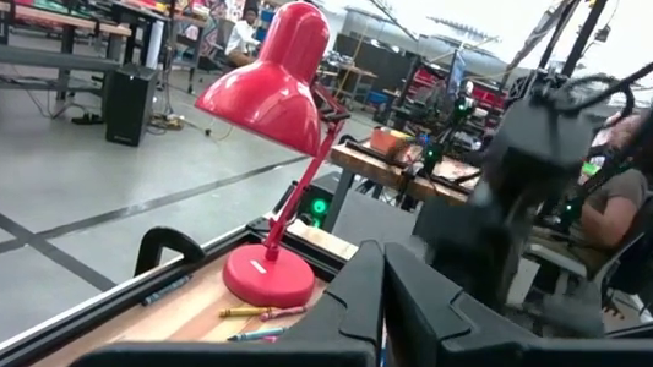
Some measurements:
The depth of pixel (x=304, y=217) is 2.30 meters.
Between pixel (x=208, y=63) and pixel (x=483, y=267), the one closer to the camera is pixel (x=483, y=267).
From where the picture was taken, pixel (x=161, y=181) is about 3.06 meters away.
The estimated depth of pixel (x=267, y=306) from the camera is 0.59 meters.
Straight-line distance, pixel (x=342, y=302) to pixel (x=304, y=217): 2.24 meters.
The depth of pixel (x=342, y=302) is 0.07 meters.
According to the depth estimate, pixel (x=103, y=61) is 3.52 meters from the camera.
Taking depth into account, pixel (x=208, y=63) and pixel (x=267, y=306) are 5.88 meters apart.
